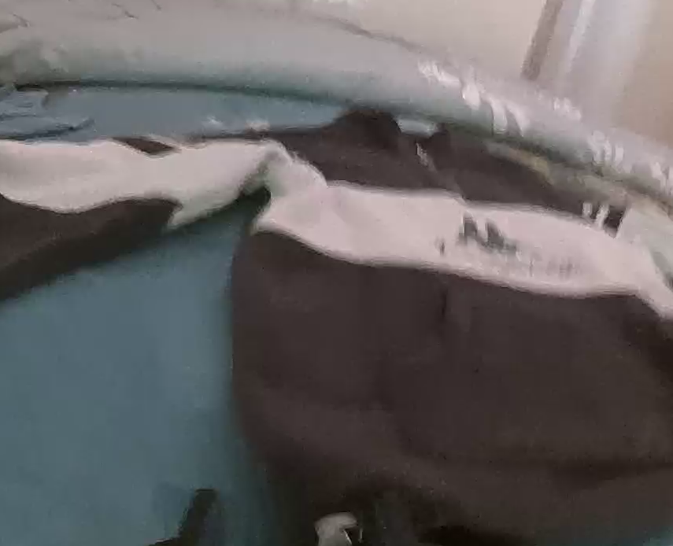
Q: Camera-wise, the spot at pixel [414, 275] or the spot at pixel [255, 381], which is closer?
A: spot at pixel [255, 381]
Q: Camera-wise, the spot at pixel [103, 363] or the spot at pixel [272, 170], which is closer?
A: spot at pixel [103, 363]
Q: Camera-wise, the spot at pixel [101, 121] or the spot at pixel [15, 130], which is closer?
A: spot at pixel [15, 130]
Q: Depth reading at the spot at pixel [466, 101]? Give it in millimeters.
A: 721
